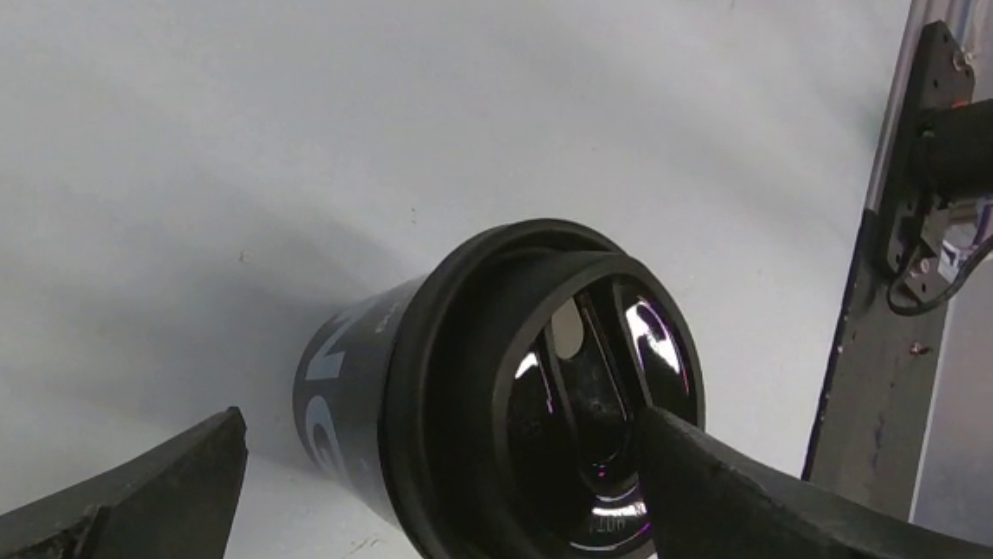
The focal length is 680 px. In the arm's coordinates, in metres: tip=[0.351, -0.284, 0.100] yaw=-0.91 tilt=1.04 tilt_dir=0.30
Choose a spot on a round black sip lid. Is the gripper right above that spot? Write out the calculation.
Round black sip lid: pixel (537, 341)
Spot straight below the gripper: (437, 428)
Gap right in the image ≈ 0.011 m
Gap up in the image ≈ 0.018 m
Image right, in the arm's axes = (cos(yaw), sin(yaw)) = (cos(-0.91), sin(-0.91)) = (0.614, -0.790)
Image up, in the arm's axes = (-sin(yaw), cos(yaw)) = (0.790, 0.614)
Move = gap right × image right + gap up × image up = 0.011 × (0.614, -0.790) + 0.018 × (0.790, 0.614) = (0.021, 0.002) m
Goal = tip + move = (0.351, -0.284) + (0.021, 0.002) = (0.372, -0.282) m
Length of the move = √(0.021² + 0.002²) = 0.021 m
Lined up (within 0.02 m)? 0.021 ≥ 0.02, so no
